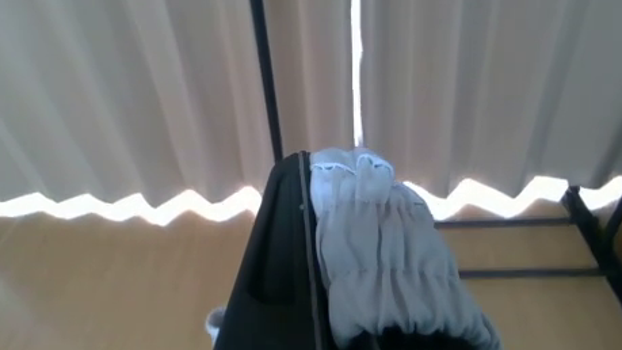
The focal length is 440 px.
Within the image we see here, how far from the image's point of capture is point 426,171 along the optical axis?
1221mm

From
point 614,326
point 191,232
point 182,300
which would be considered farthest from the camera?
point 191,232

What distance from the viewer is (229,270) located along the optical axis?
116.6 centimetres

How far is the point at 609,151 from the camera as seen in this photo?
1145 millimetres

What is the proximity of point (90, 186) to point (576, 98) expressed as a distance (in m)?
1.345

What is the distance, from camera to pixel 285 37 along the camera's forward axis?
1016mm

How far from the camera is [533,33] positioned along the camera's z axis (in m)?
0.962

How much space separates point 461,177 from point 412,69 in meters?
0.361

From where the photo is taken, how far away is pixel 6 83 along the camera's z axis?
1.131 meters

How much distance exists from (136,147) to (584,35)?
1.120 meters

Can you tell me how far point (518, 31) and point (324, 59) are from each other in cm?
41.2

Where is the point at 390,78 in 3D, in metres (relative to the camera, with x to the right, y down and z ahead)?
(0.186, -0.225, 1.051)

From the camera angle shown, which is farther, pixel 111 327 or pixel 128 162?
pixel 128 162

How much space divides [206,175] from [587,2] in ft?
3.230

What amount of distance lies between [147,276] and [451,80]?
920mm

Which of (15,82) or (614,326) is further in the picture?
(15,82)

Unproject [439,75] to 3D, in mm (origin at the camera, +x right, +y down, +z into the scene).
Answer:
(290, -224, 1026)

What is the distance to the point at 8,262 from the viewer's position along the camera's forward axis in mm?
1264

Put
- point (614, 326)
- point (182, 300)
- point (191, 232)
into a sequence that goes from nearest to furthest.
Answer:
1. point (614, 326)
2. point (182, 300)
3. point (191, 232)

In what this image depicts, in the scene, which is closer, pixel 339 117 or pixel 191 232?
pixel 339 117

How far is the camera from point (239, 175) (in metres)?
1.306

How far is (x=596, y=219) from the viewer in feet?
3.841

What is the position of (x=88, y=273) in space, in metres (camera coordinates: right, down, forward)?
(-0.623, 0.276, 1.208)
